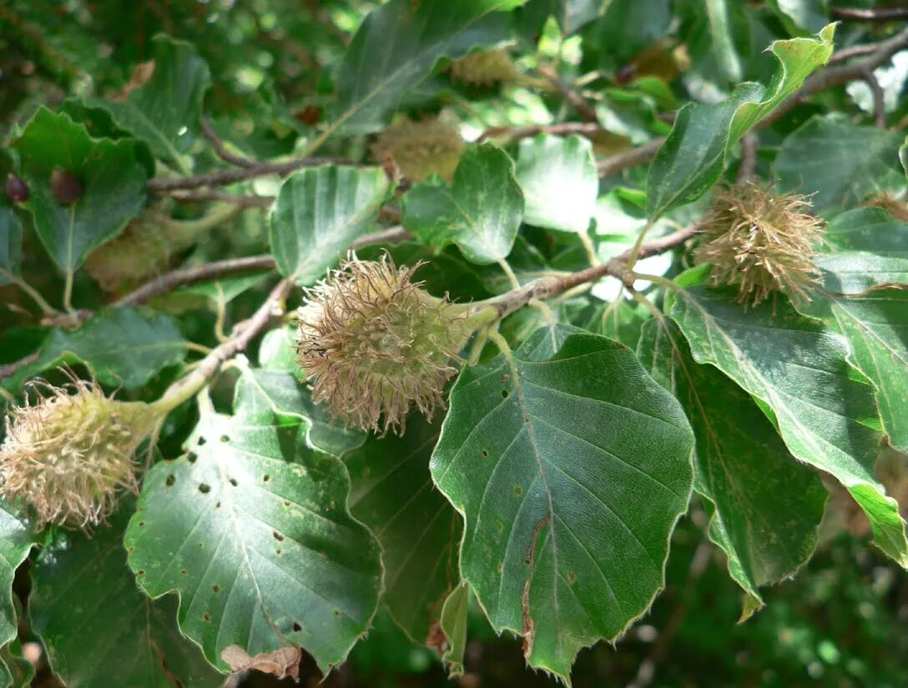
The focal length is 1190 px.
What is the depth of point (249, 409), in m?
0.231
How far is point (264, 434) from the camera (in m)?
0.224
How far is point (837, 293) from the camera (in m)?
0.219
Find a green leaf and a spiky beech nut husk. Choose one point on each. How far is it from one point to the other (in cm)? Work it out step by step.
Green leaf: pixel (565, 490), depth ≈ 19.6 cm
Spiky beech nut husk: pixel (379, 343), depth ≈ 20.1 cm
Difference in the image plane ≈ 3.9 cm
Depth difference = 20.1 − 19.6 = 0.5 cm
Distance = √(difference in the image plane² + depth difference²) = √(3.9² + 0.5²) = 3.9 cm
